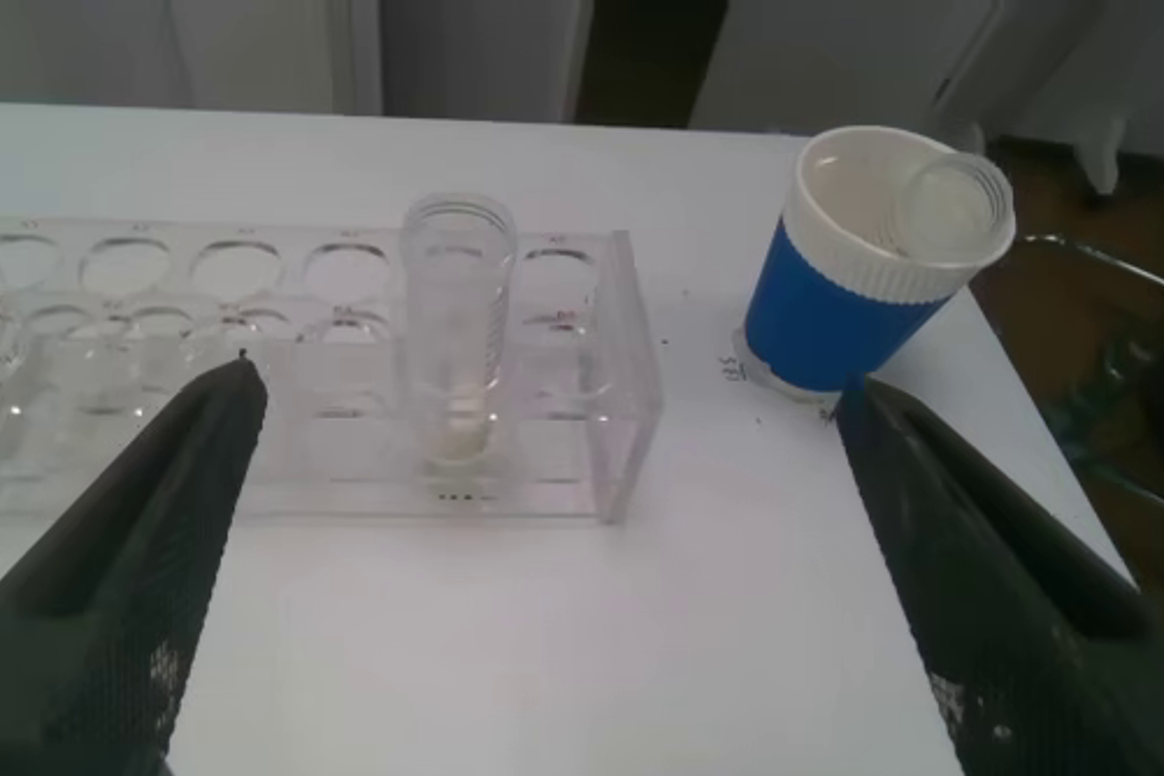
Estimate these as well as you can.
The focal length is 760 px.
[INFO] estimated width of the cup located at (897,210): 6 cm.
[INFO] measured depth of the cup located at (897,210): 27 cm.
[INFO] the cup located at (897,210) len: 10 cm.
